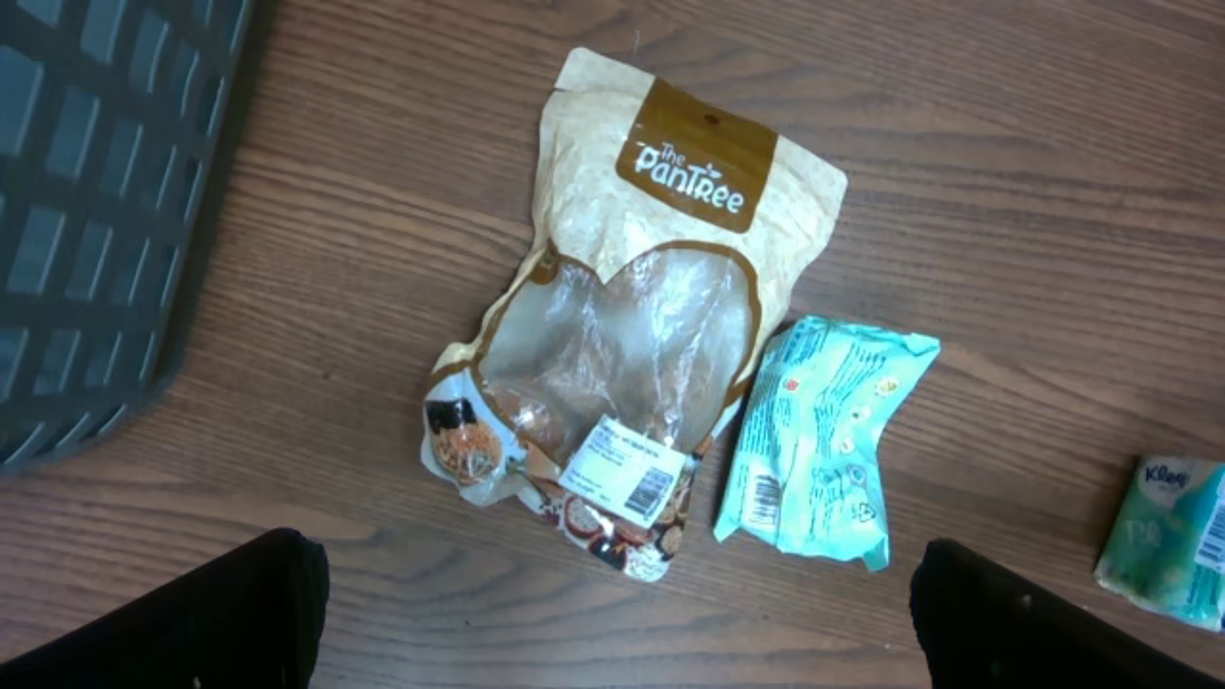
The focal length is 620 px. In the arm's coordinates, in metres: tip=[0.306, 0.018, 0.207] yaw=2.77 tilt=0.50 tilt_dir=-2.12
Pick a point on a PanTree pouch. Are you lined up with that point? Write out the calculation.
PanTree pouch: at (580, 402)
Where the gripper would land: (572, 437)
Offset right in the picture: about 0.004 m
Offset up in the picture: about 0.015 m
Picture right, in the arm's axes = (cos(yaw), sin(yaw)) = (cos(2.77), sin(2.77)) = (-0.932, 0.363)
Picture up, in the arm's axes = (-sin(yaw), cos(yaw)) = (-0.363, -0.932)
Move = offset right * picture right + offset up * picture up = 0.004 * (-0.932, 0.363) + 0.015 * (-0.363, -0.932) = (-0.009, -0.013) m
Goal = tip + move = (0.306, 0.018) + (-0.009, -0.013) = (0.297, 0.005) m
Length of the move = sqrt((-0.009)^2 + (-0.013)^2) = 0.016 m
Lined up (within 0.02 m)? 0.016 < 0.02, so yes
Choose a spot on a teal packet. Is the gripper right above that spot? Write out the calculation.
Teal packet: at (839, 374)
Where the gripper would land: (572, 437)
Offset right in the picture: about 0.123 m
Offset up in the picture: about 0.029 m
Picture right, in the arm's axes = (cos(yaw), sin(yaw)) = (cos(2.77), sin(2.77)) = (-0.932, 0.363)
Picture up, in the arm's axes = (-sin(yaw), cos(yaw)) = (-0.363, -0.932)
Move = offset right * picture right + offset up * picture up = 0.123 * (-0.932, 0.363) + 0.029 * (-0.363, -0.932) = (-0.125, 0.018) m
Goal = tip + move = (0.306, 0.018) + (-0.125, 0.018) = (0.181, 0.036) m
Length of the move = sqrt((-0.125)^2 + 0.018^2) = 0.126 m
Lined up (within 0.02 m)? 0.126 >= 0.02, so no
